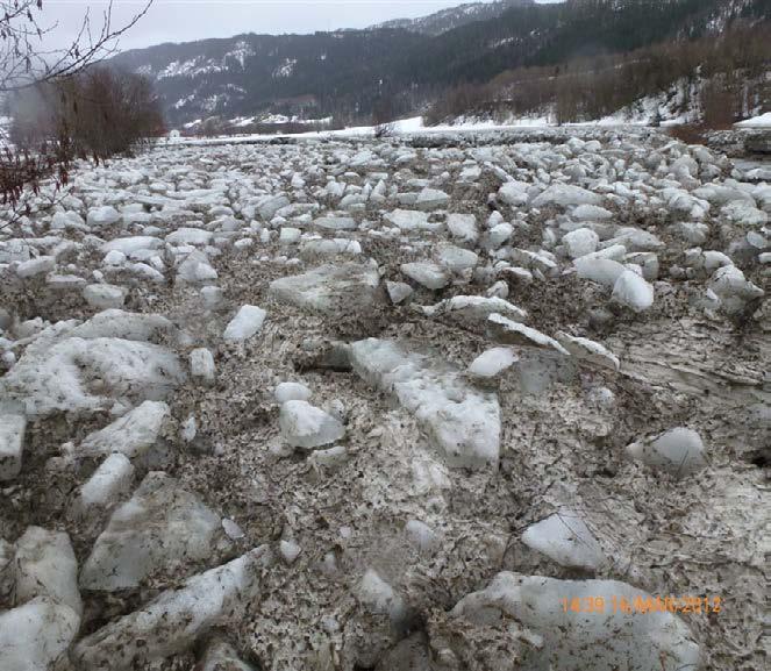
the dirty ice chunk seen at (173, 618) z-depth (meters): 2.1
